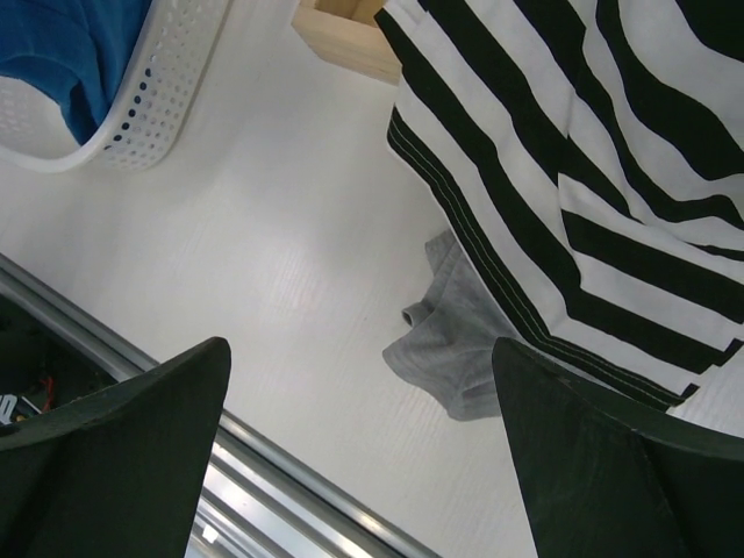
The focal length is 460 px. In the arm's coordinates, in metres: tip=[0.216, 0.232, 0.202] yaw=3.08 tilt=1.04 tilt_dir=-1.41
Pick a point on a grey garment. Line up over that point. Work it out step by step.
Grey garment: pixel (465, 372)
Spot straight below the gripper: (450, 344)
Offset right in the picture ≈ 0.008 m
Offset up in the picture ≈ -0.019 m
Picture right, in the arm's axes = (cos(yaw), sin(yaw)) = (cos(3.08), sin(3.08)) = (-0.998, 0.062)
Picture up, in the arm's axes = (-sin(yaw), cos(yaw)) = (-0.062, -0.998)
Move = offset right × picture right + offset up × picture up = 0.008 × (-0.998, 0.062) + (-0.019) × (-0.062, -0.998) = (-0.007, 0.019) m
Goal = tip + move = (0.216, 0.232) + (-0.007, 0.019) = (0.209, 0.251) m
Length of the move = √((-0.007)² + 0.019²) = 0.02025 m
Lined up already (within 0.02 m)? 0.02025 ≥ 0.02, so no
